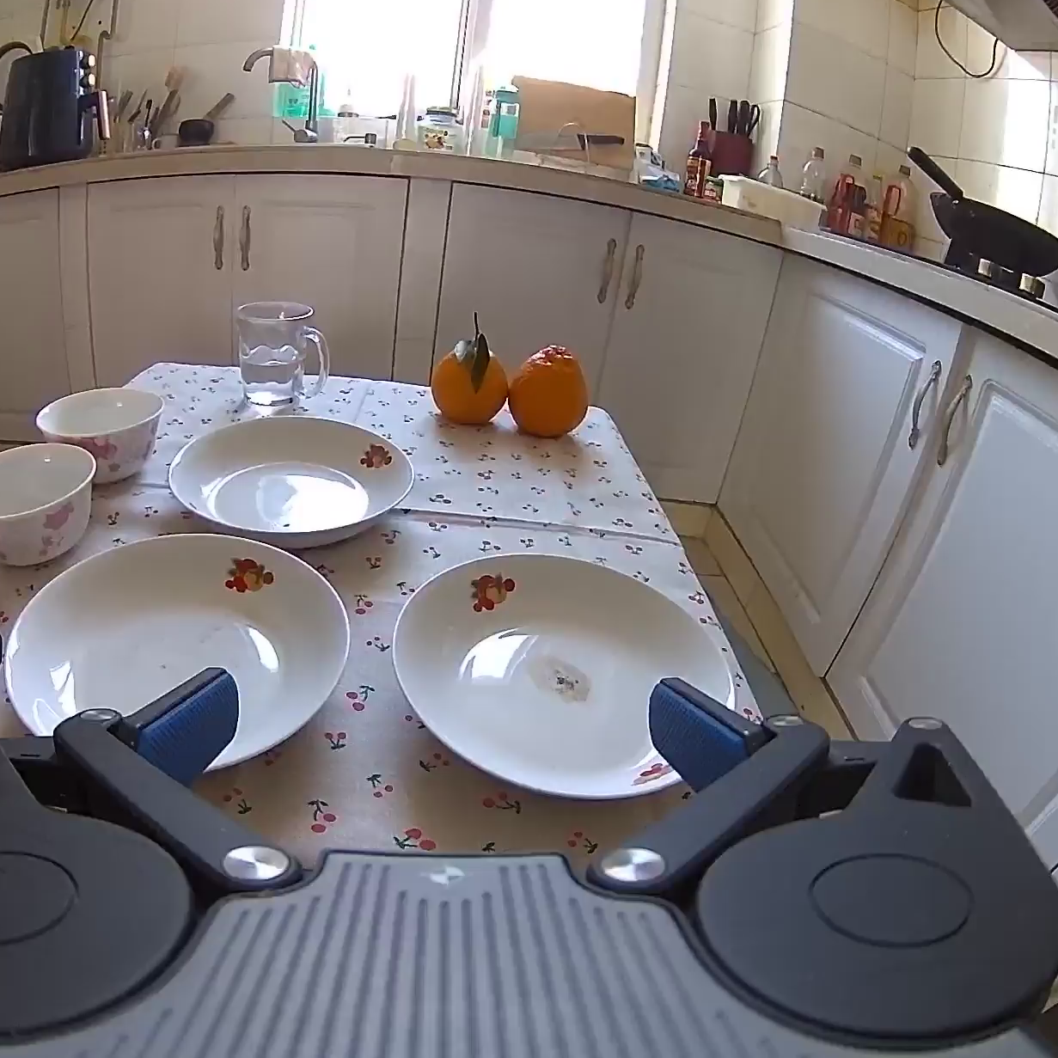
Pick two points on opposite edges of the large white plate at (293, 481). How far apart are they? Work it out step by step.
Real span ≈ 18.1 cm
Opposite edges: (169, 482), (412, 482)
Span in the image = 412 - 169 = 243 px
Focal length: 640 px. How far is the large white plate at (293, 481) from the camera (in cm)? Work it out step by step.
Depth = focal length · real span / span in the image = 640 · 18.1 / 243 = 47.7 cm
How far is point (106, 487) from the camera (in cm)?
46.6
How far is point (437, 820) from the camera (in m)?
0.263
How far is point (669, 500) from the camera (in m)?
1.558
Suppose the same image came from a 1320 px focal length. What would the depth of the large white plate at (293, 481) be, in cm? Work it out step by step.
Depth = focal length · real span / span in the image = 1320 · 18.1 / 243 = 98.3 cm
